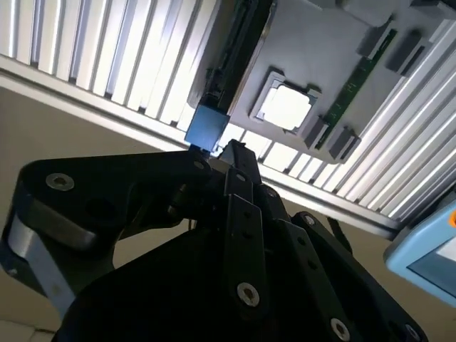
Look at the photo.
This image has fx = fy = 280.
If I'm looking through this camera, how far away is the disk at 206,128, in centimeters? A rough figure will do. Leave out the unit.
17
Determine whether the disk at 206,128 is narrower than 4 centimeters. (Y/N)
Y
